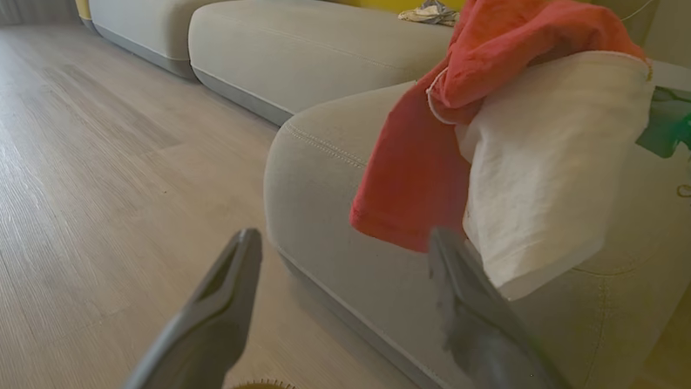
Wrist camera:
how far is it pixel (207, 128) to pixel (428, 7)
Answer in m. Round it. Answer in JSON.
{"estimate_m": 0.8}
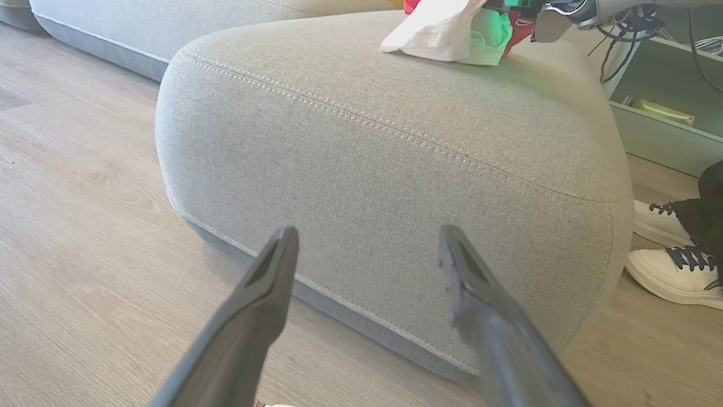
how far is it the grey seat seen at (388, 139) to pixel (13, 234)
Answer in m. Round it. Answer in JSON.
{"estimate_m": 0.7}
